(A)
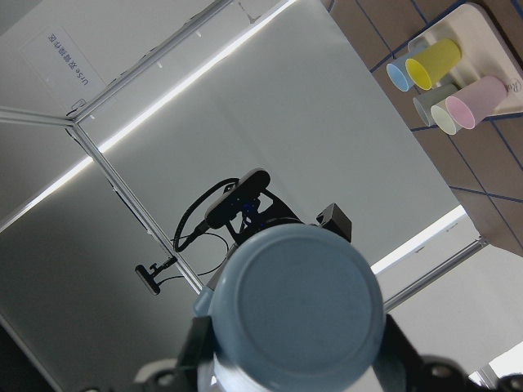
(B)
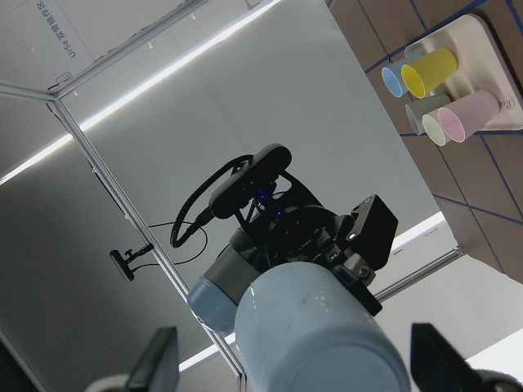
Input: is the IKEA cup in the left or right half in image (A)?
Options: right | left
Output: right
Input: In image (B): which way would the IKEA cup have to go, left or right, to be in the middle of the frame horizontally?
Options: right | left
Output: left
